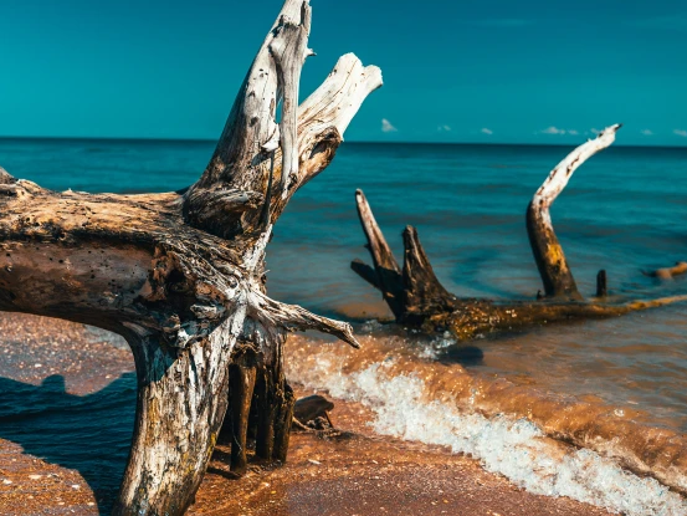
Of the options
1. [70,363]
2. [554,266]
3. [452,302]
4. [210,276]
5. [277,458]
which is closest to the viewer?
[210,276]

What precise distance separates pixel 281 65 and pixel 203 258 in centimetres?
98

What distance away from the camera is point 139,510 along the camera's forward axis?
3.18 metres

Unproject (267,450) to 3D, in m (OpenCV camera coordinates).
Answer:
(-0.41, 1.03, 3.95)

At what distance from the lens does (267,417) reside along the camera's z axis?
3875mm

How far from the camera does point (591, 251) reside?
15.4 m

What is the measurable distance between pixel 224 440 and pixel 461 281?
7.71 m

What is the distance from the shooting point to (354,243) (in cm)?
1533

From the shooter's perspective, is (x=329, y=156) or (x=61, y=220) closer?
(x=61, y=220)

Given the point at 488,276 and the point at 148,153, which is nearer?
the point at 488,276

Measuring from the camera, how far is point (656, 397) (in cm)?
571

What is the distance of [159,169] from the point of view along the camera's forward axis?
155 feet

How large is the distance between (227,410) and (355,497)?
849 mm

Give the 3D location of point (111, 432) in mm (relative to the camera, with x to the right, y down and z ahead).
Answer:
(-1428, 1070, 4458)

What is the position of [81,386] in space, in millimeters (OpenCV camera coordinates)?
(-1944, 950, 5363)

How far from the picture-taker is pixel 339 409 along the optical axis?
209 inches

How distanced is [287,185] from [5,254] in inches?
53.2

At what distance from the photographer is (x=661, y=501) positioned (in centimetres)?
403

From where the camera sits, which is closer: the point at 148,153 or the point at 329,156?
the point at 329,156

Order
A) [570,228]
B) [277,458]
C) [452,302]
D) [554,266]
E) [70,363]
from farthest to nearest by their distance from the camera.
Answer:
[570,228] > [554,266] > [452,302] > [70,363] > [277,458]

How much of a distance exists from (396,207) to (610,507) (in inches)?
813

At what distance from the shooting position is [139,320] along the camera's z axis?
10.8 feet

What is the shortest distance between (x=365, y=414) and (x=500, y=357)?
1884 mm
